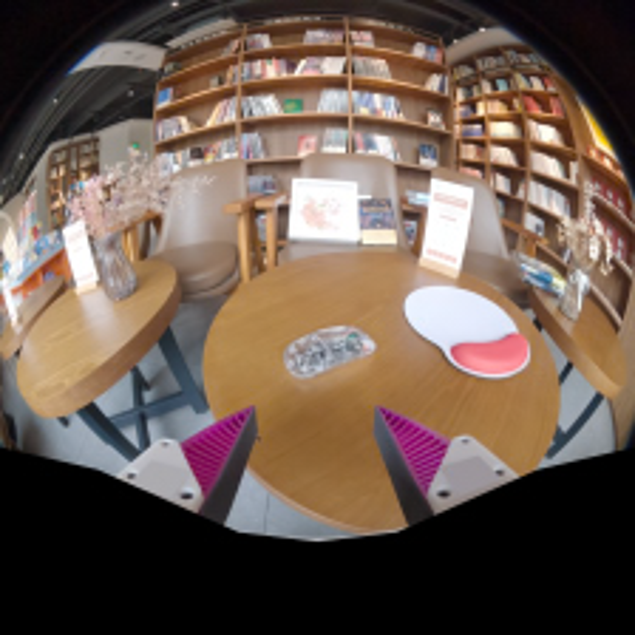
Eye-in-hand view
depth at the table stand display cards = 100 centimeters
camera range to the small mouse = 29 centimeters
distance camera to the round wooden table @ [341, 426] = 23 centimeters
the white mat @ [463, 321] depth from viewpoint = 38 centimeters
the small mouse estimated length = 11 centimeters
